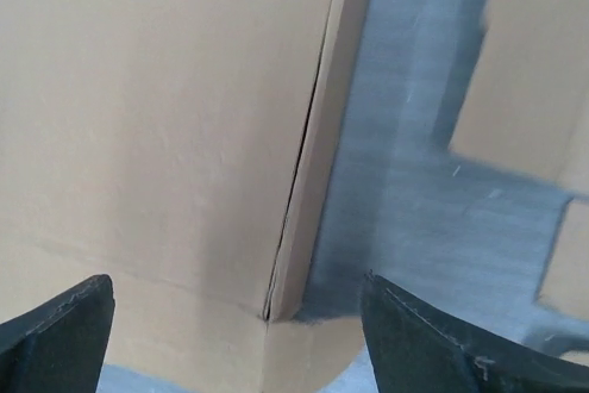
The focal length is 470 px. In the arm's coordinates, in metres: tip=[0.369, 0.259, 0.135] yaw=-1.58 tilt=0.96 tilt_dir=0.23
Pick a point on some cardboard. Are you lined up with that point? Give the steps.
Cardboard: at (124, 103)
Where the gripper would land if lowered vertically: (281, 273)
Gap right in the image ~ -0.083 m
Gap up in the image ~ 0.086 m
Image right, in the arm's axes = (cos(yaw), sin(yaw)) = (cos(-1.58), sin(-1.58)) = (-0.009, -1.000)
Image up, in the arm's axes = (-sin(yaw), cos(yaw)) = (1.000, -0.009)
Move = gap right * image right + gap up * image up = -0.083 * (-0.009, -1.000) + 0.086 * (1.000, -0.009) = (0.087, 0.082) m
Goal = tip + move = (0.369, 0.259) + (0.087, 0.082) = (0.456, 0.341) m
Length of the move = sqrt(0.087**2 + 0.082**2) = 0.120 m
Lined up (within 0.02 m)? 0.120 >= 0.02, so no
